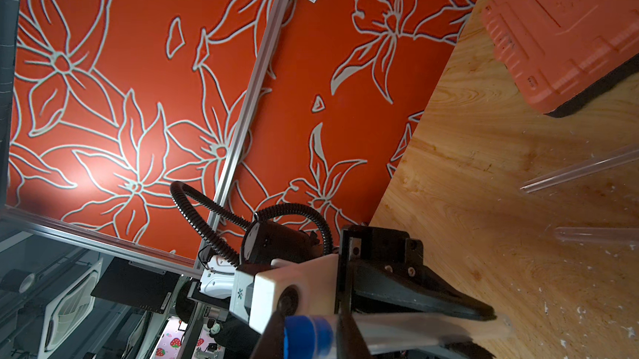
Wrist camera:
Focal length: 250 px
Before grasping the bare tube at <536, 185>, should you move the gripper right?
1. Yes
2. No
1
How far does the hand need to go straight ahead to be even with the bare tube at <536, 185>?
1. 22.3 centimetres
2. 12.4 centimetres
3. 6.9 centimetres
1
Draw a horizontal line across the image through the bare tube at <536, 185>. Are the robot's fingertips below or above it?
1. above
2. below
2
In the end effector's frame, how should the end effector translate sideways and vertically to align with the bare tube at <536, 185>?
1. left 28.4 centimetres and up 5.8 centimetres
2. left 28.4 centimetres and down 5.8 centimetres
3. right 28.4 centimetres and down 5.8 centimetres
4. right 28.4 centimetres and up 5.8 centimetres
3
